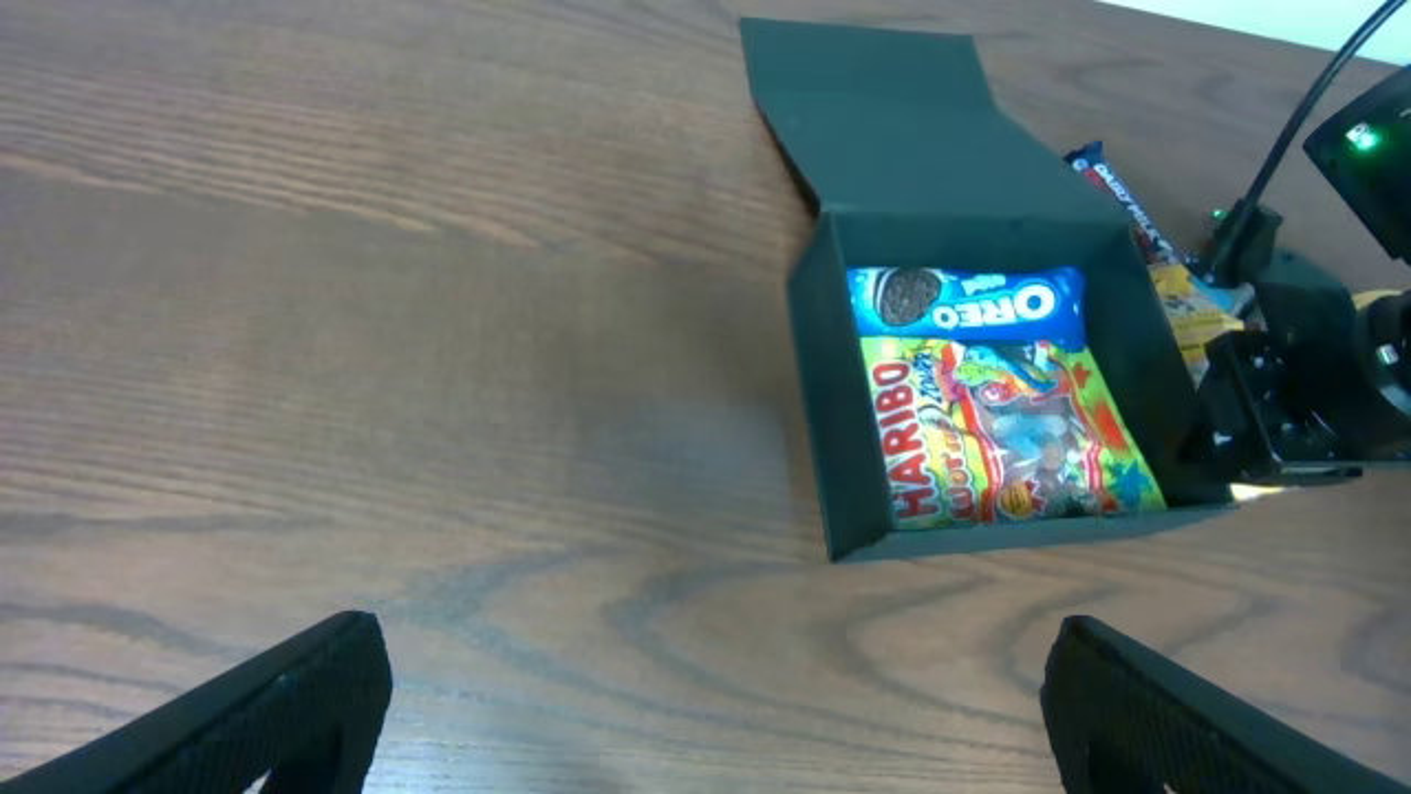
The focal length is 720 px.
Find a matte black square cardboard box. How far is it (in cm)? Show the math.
Position in the image: (933, 186)
Endpoints: (791, 303), (1134, 245)
Apparent span = sqrt((1134 - 791)**2 + (303 - 245)**2) = 348 px
Real span ~ 21.1 cm
Depth = focal length * real span / apparent span = 720 * 21.1 / 348 = 43.7 cm
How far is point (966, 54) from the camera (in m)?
0.58
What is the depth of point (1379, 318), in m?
0.29
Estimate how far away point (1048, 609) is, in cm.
41.1
